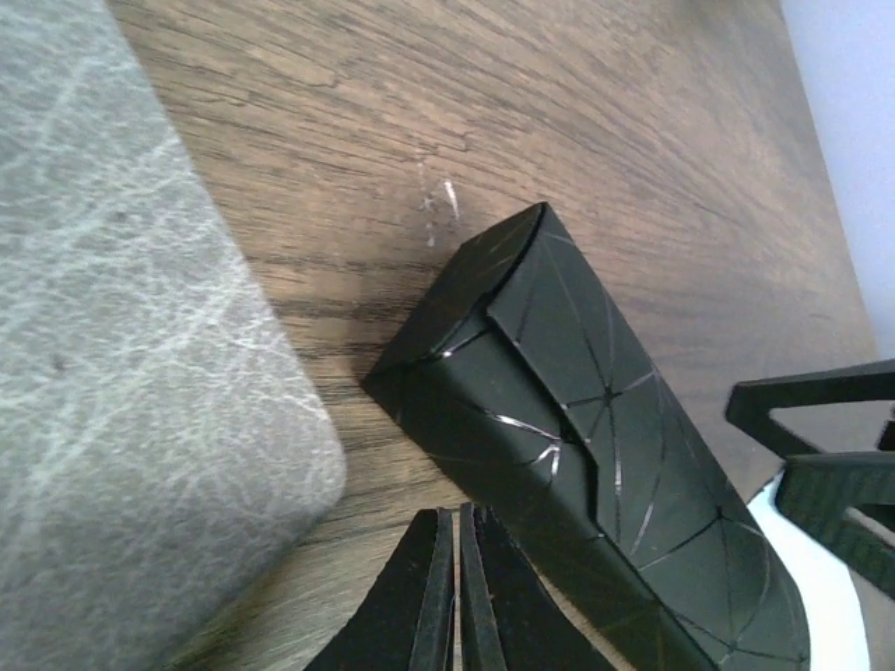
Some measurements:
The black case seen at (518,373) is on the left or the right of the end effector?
right

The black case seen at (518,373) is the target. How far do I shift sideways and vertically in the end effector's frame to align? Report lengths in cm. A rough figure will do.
1 cm right; 2 cm up

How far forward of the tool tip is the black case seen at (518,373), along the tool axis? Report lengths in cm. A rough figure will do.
2 cm

